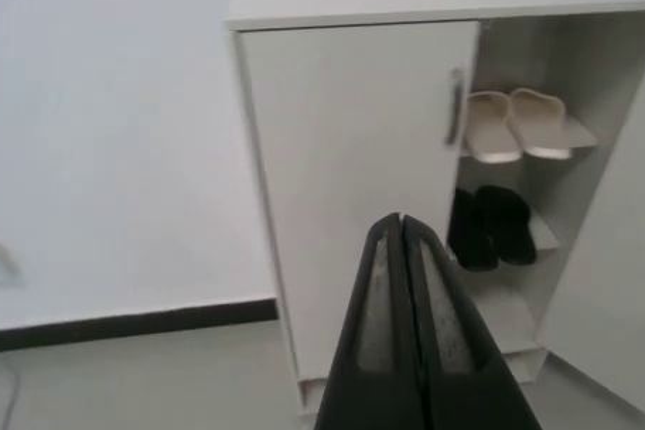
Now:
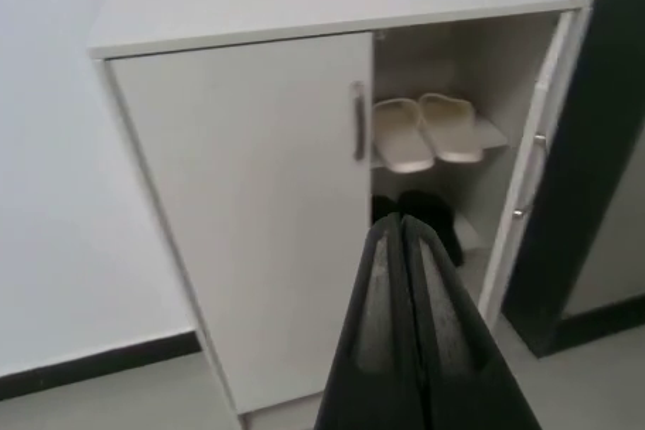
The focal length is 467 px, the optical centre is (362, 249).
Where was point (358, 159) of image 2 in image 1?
[449, 144]
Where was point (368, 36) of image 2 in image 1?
[475, 24]
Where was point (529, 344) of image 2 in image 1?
hidden
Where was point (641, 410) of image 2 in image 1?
out of view
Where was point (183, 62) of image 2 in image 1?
[304, 40]
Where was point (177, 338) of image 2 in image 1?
[245, 306]
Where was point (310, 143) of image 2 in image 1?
[407, 125]
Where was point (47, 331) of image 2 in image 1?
[133, 286]
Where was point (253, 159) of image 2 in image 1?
[352, 136]
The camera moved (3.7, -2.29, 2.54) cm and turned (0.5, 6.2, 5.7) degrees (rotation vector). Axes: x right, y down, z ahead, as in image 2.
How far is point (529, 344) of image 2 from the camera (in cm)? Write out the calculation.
Match in image 1: hidden, so can't triangulate
Depth by eye ≈ 111.9 cm
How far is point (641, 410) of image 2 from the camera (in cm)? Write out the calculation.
Match in image 1: out of view, so can't triangulate
Depth by eye ≈ 101.2 cm
